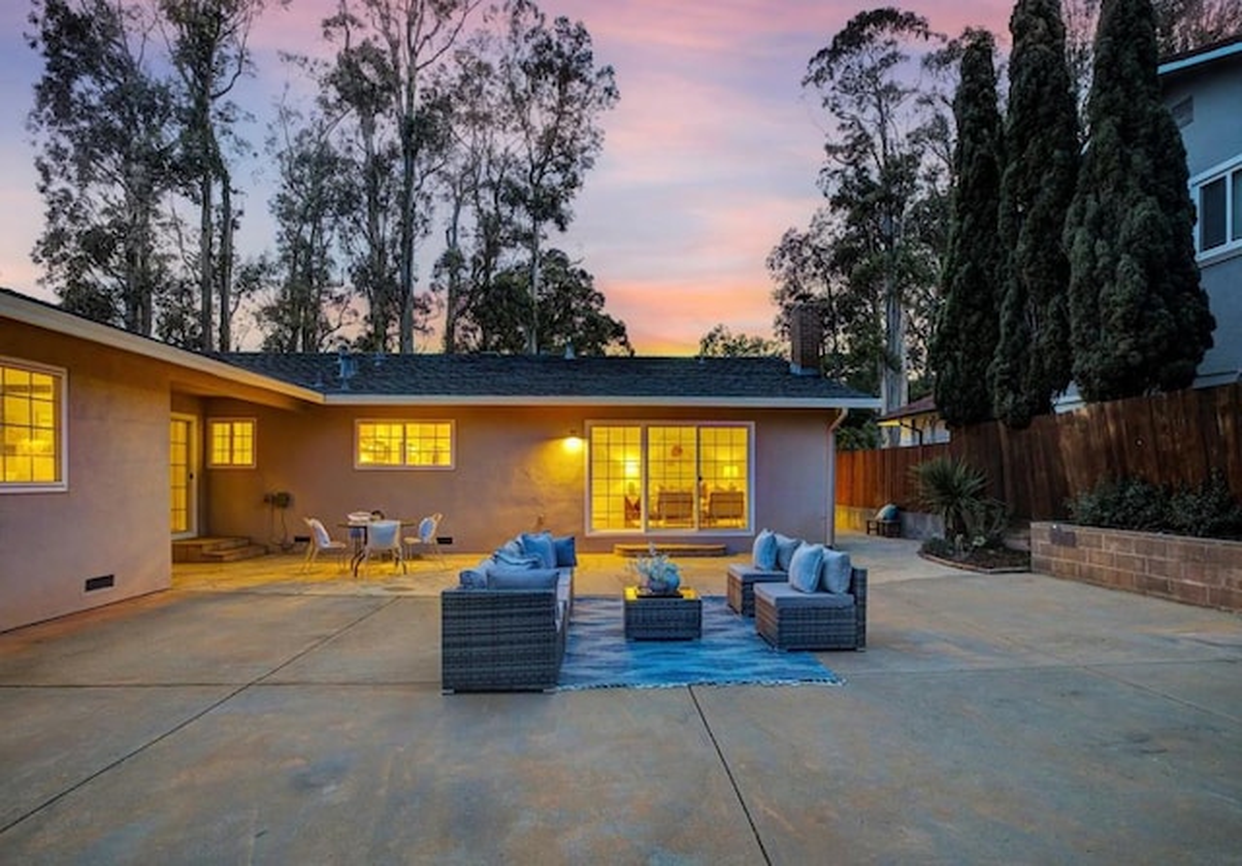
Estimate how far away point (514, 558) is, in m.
5.512
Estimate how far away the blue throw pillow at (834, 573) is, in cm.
571.1
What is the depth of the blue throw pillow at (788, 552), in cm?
701.2
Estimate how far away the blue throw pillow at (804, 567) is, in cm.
589.3
